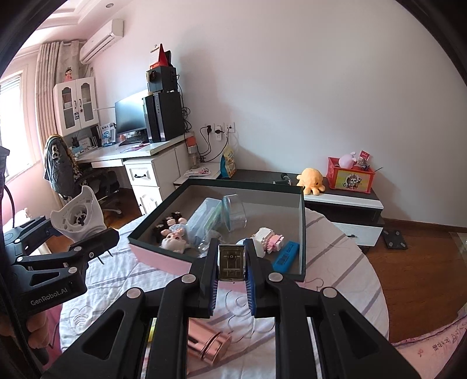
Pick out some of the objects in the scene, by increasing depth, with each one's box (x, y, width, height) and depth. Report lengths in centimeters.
- rose gold tumbler: [188, 318, 43, 47], 13.8 cm
- clear plastic container: [222, 194, 25, 38], 33.4 cm
- red toy box: [326, 157, 49, 36], 98.1 cm
- plush doll: [338, 152, 19, 17], 99.2 cm
- plush doll: [297, 168, 28, 27], 101.9 cm
- black computer tower: [143, 91, 42, 51], 112.0 cm
- computer monitor: [115, 90, 33, 45], 134.2 cm
- clear plastic container: [188, 145, 13, 24], 140.9 cm

